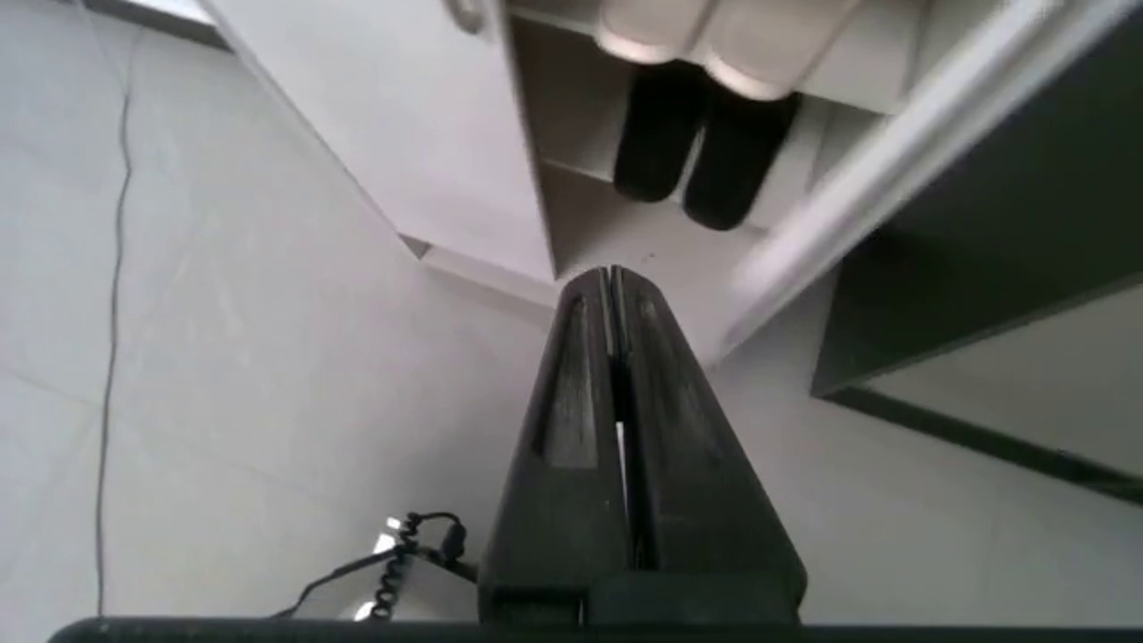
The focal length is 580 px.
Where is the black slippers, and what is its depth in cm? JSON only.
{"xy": [658, 143], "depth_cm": 74.4}
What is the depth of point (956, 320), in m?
0.617
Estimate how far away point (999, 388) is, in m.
0.704
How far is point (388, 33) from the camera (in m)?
0.416
